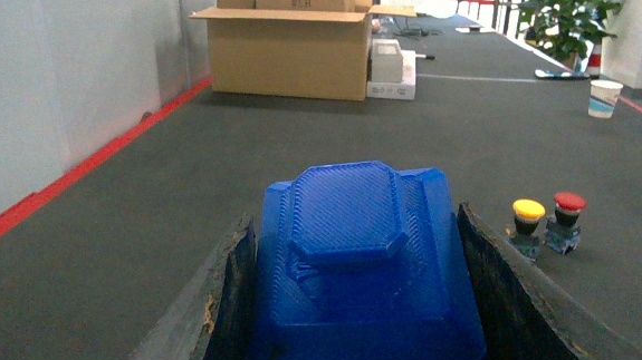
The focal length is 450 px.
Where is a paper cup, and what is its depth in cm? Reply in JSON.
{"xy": [604, 90], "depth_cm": 116.8}
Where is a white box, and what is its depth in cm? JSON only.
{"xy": [377, 90], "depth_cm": 132.2}
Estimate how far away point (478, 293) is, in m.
0.08
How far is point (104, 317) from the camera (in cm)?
51.4
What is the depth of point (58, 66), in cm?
85.5
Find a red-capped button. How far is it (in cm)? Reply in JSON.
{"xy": [568, 202], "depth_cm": 59.6}
